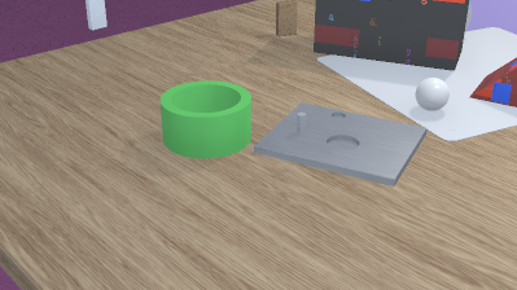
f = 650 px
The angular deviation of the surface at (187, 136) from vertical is 0°.
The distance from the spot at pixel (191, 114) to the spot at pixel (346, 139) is 175 mm.
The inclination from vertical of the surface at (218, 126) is 0°.
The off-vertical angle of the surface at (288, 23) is 0°.
